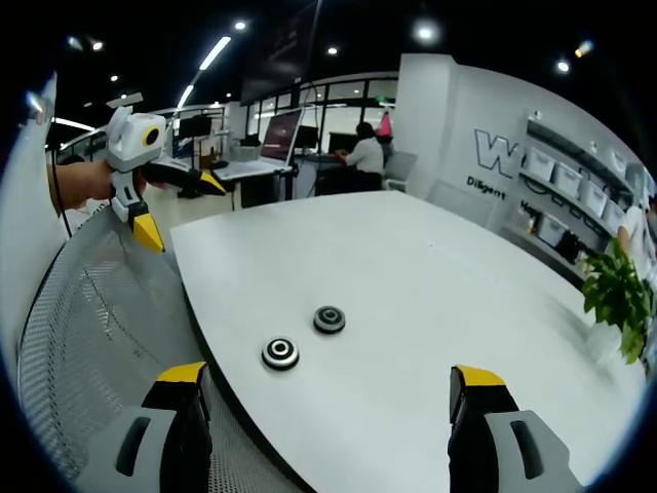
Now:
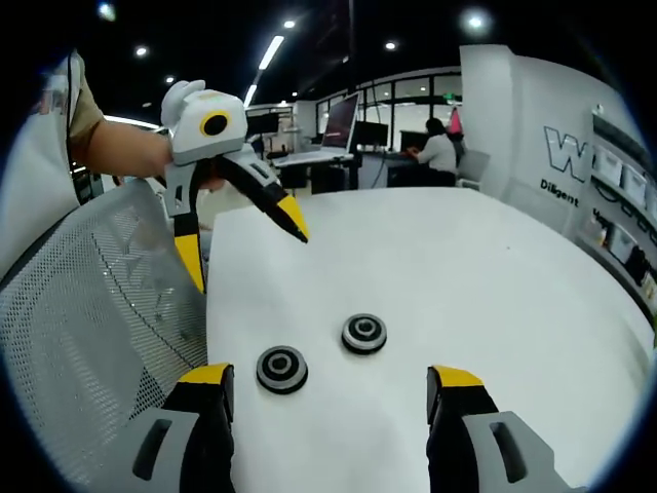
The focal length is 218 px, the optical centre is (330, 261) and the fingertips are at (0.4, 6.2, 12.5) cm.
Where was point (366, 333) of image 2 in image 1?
[332, 319]
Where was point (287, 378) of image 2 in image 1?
[286, 358]
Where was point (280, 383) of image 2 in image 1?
[281, 362]
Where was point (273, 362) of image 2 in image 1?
[275, 346]
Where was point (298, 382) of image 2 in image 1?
[294, 360]
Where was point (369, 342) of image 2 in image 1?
[334, 325]
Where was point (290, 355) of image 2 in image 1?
[286, 342]
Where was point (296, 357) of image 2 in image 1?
[290, 342]
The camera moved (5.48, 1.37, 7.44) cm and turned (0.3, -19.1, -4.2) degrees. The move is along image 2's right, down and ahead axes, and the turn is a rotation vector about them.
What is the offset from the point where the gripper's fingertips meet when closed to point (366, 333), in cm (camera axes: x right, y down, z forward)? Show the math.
In image 1: (332, 319)
Lens distortion: too large to triangulate
Depth ~ 19.1 cm
Right of the camera ~ 3.3 cm
Down from the camera ~ 6.6 cm
Offset = (right, down, depth) - fingertips = (3.3, 6.6, 19.1) - (0.4, 6.2, 12.5) = (2.9, 0.4, 6.6) cm
Between the fingers? no
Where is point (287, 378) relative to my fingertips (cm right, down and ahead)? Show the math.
In image 1: (286, 358)
Lens distortion: large, but it has little effect on this depth
With the camera's turn undone = (286, 358) rotated by (-0.3, 19.1, 4.2) degrees = (352, 357)
Parallax in x = 352 - 287 = 65 px
Pixels from centre = 352 - 330 = 22 px
Depth = (focal length * move right - pixels from centre * move ahead) / parallax = (218 * 5.48 - 22 * 7.44) / 65 = (1194.64 - 163.68) / 65 = 1030.96 / 65 = 15.9 cm
Right of the camera ~ -3.6 cm
Down from the camera ~ 9.7 cm
Offset = (right, down, depth) - fingertips = (-3.6, 9.7, 15.9) - (0.4, 6.2, 12.5) = (-4.0, 3.5, 3.4) cm
Between the fingers? no
